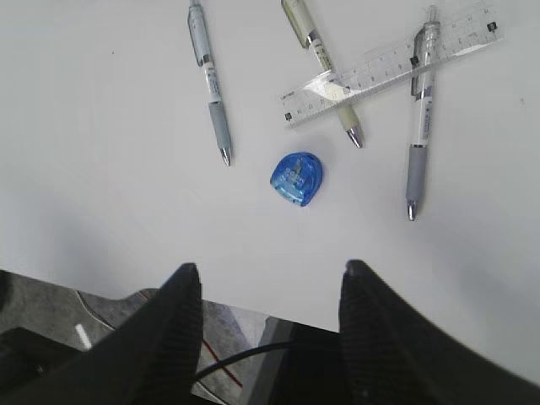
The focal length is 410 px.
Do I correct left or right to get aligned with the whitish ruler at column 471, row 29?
Right.

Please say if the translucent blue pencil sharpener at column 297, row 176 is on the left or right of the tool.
Right.

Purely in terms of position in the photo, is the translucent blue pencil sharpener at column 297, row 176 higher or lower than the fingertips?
Higher.

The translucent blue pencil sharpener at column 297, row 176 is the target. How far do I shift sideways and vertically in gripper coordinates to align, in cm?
Right: 2.7 centimetres, then down: 5.6 centimetres.

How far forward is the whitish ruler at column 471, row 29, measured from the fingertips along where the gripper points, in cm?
19.0 centimetres.

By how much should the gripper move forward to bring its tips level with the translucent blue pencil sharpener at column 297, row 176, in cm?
20.2 centimetres.

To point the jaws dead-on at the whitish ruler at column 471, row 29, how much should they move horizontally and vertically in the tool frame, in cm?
Right: 13.8 centimetres, then up: 5.3 centimetres.

